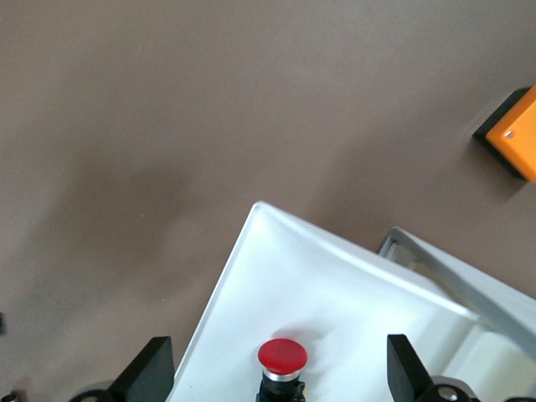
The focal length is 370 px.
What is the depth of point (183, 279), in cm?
44.8
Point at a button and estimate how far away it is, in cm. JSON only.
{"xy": [280, 370], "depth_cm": 27.0}
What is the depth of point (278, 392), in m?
0.277
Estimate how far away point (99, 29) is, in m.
0.389
